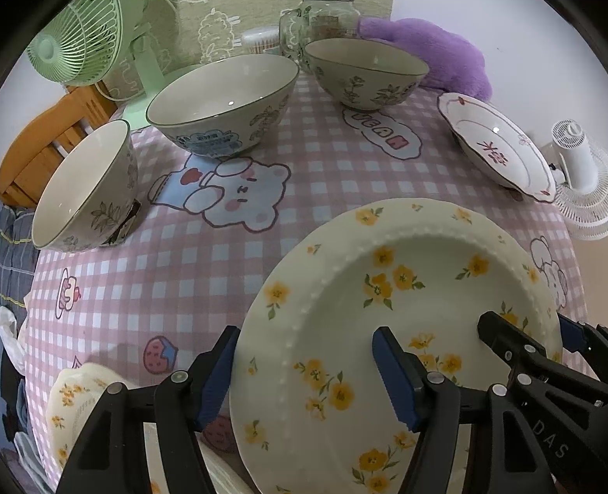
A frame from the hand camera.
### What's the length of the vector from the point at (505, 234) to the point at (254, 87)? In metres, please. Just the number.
0.236

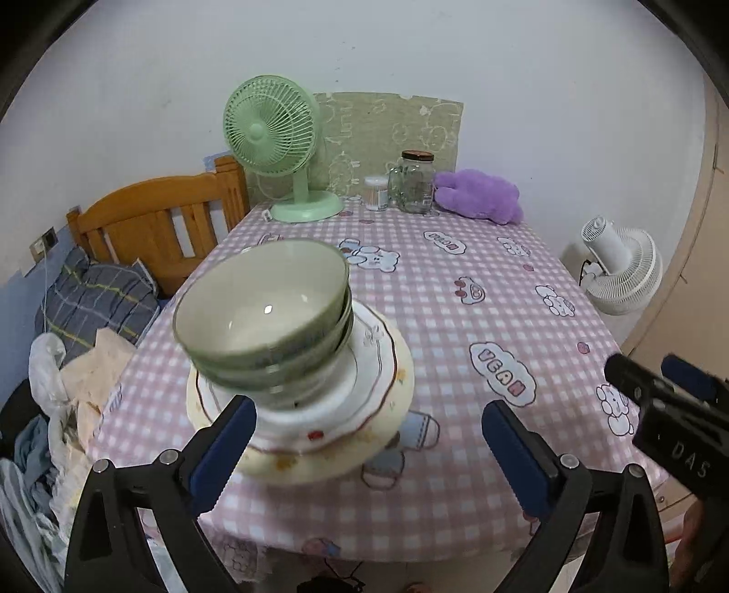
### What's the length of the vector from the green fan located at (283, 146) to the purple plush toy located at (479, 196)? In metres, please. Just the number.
0.440

